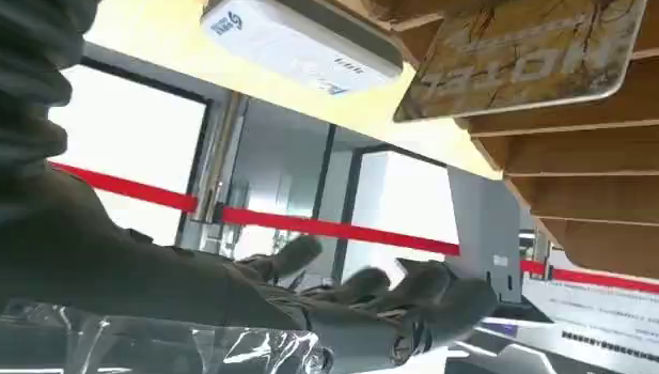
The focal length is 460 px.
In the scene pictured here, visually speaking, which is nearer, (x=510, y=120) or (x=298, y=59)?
(x=510, y=120)

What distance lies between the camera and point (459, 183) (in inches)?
60.28

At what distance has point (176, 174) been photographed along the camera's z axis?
347.2 cm

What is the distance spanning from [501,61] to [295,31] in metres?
0.210

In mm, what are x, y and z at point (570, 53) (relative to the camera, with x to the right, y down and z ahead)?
(43, -24, 78)

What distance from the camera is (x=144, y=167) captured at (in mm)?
3384

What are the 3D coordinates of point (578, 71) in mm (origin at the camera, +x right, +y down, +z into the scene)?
(43, -20, 75)

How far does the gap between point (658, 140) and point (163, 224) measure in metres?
3.367

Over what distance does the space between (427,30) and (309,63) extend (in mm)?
203

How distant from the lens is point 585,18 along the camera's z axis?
0.264 ft

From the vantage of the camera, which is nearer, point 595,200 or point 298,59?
point 595,200

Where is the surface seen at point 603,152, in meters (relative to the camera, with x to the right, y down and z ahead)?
(0.088, -0.011, 0.139)

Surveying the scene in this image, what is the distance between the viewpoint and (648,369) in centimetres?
504.0

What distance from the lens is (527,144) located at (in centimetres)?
16.2

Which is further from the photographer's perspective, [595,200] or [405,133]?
[405,133]

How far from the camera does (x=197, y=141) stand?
353.9cm

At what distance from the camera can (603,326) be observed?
5.558 metres

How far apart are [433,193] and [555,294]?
11.689 ft

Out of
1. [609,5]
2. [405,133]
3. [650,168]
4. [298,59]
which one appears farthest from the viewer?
[405,133]

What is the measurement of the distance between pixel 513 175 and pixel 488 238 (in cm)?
134.5

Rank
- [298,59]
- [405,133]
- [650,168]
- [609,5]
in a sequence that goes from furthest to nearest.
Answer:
1. [405,133]
2. [298,59]
3. [650,168]
4. [609,5]

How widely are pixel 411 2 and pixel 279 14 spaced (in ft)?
0.535

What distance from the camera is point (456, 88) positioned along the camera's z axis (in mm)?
96
